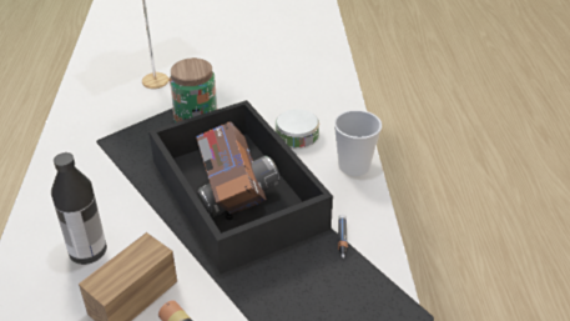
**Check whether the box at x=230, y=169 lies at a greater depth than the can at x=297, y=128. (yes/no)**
No.

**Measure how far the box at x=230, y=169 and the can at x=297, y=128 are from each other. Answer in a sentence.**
The estimated distance from the can at x=297, y=128 to the box at x=230, y=169 is 23.4 cm.

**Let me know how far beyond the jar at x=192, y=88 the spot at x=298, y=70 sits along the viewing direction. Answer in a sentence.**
How much farther the spot at x=298, y=70 is than the jar at x=192, y=88 from the camera: 28.5 cm.

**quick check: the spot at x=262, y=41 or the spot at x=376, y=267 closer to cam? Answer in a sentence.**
For the spot at x=262, y=41 versus the spot at x=376, y=267, closer to the camera is the spot at x=376, y=267.

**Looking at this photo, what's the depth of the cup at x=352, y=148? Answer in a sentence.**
The z-distance from the camera to the cup at x=352, y=148 is 112.4 cm.

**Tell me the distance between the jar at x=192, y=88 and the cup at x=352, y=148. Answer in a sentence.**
The actual distance between the jar at x=192, y=88 and the cup at x=352, y=148 is close to 30.3 cm.

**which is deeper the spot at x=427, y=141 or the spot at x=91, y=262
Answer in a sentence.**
Between the spot at x=427, y=141 and the spot at x=91, y=262, the one lying at greater depth is the spot at x=427, y=141.

